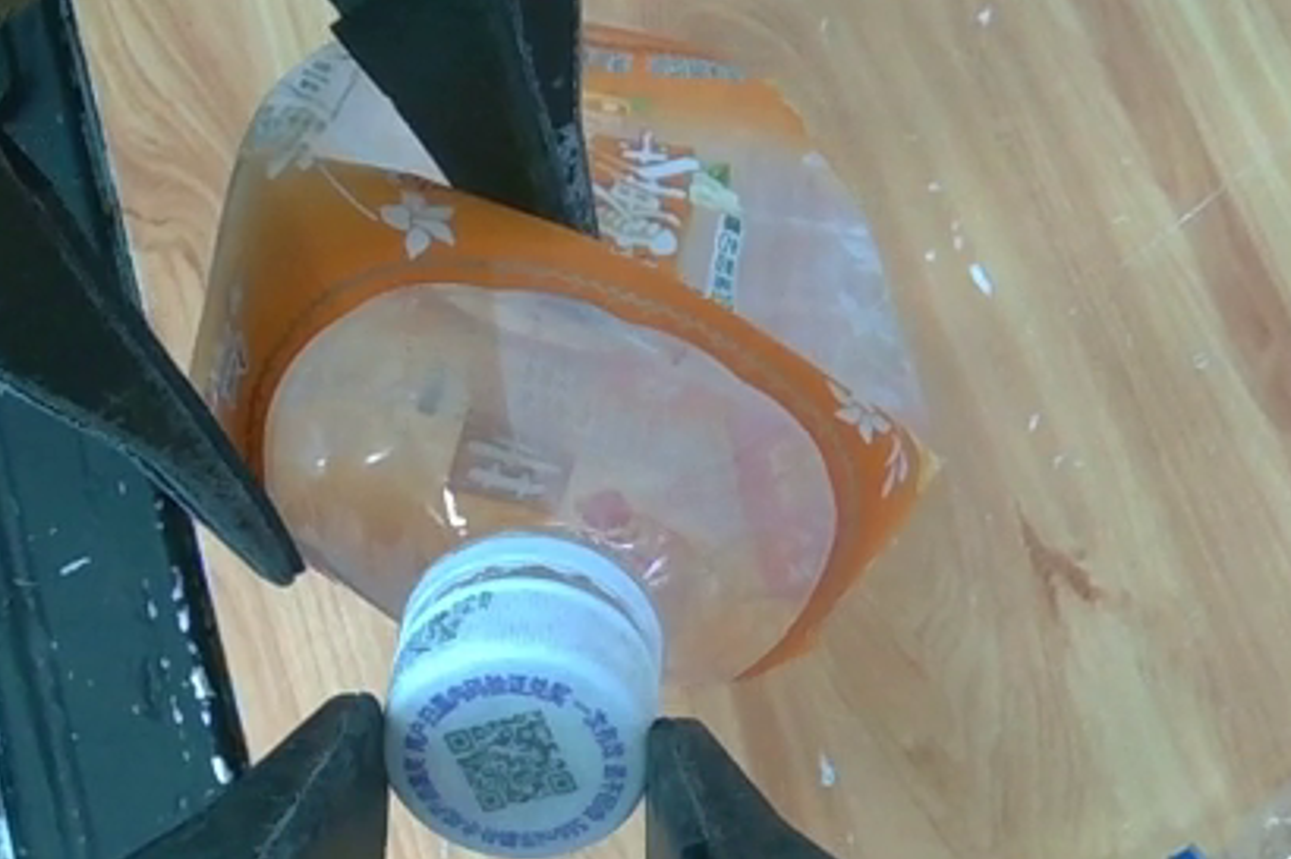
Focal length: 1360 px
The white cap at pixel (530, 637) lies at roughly 5.4in from the camera.
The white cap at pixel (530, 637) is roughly 1.0in across.
